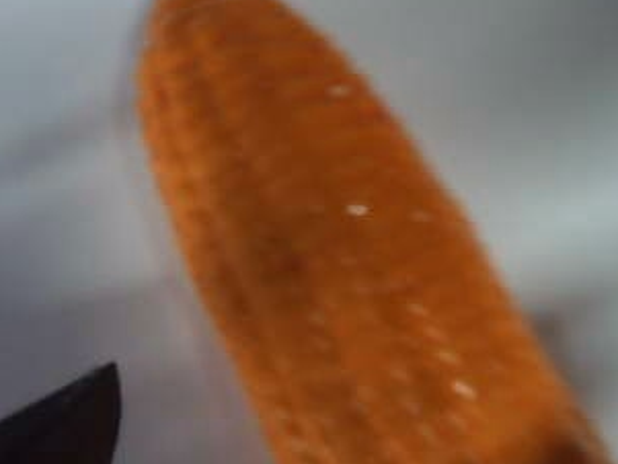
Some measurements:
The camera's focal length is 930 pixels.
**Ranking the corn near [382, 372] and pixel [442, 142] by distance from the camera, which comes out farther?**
Pixel [442, 142] is further away.

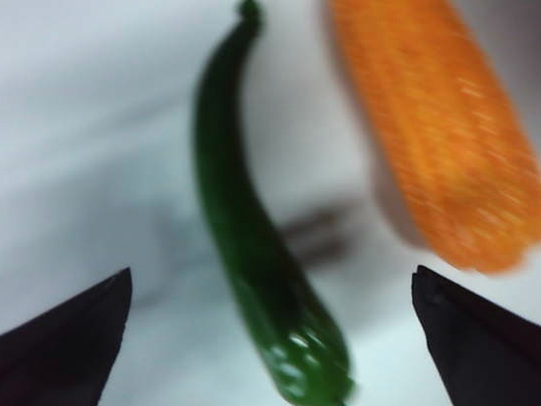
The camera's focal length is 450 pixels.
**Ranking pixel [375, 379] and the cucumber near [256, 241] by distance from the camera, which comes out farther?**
Pixel [375, 379] is further away.

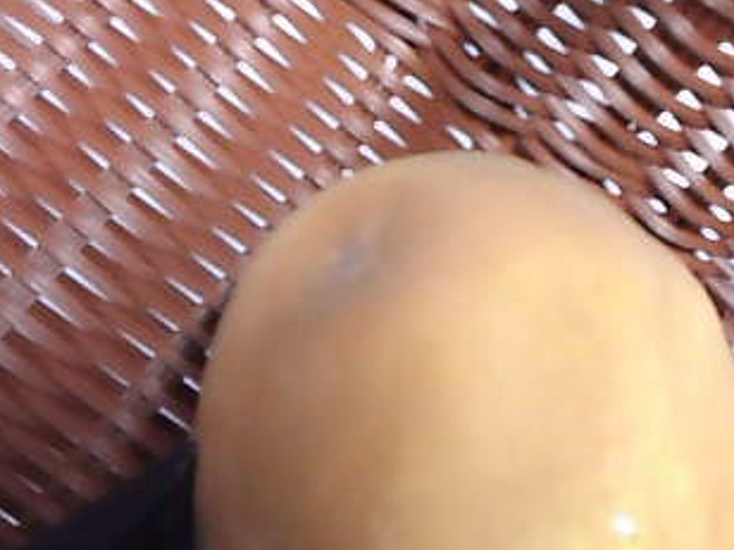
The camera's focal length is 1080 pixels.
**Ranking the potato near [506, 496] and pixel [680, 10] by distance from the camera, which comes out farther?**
Pixel [680, 10] is further away.

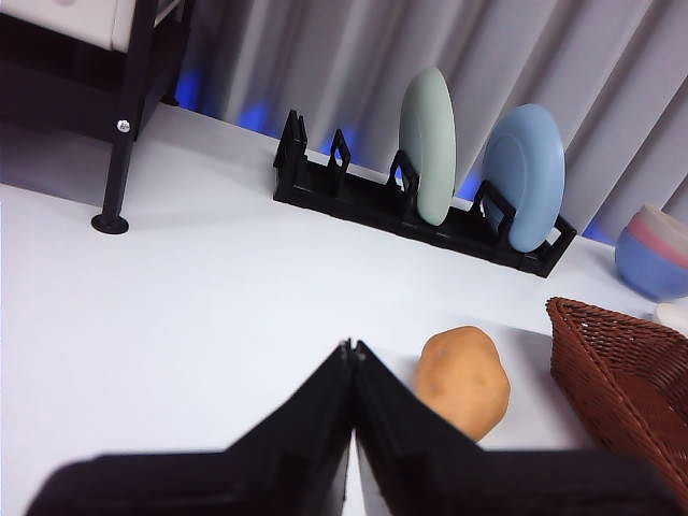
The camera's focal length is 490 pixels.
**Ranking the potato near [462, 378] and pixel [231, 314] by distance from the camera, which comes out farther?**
Pixel [231, 314] is further away.

